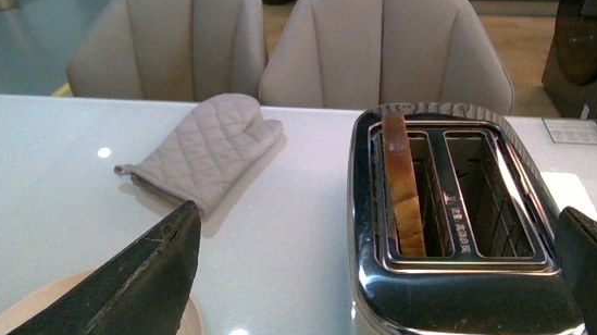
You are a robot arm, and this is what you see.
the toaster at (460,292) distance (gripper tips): 190 mm.
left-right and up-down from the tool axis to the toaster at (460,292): 64 mm right, 149 mm down.
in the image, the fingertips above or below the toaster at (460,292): Above.
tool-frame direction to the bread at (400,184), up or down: Down.
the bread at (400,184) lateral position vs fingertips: 34 mm right.
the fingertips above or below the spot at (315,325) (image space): Above.
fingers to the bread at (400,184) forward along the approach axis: 169 mm.
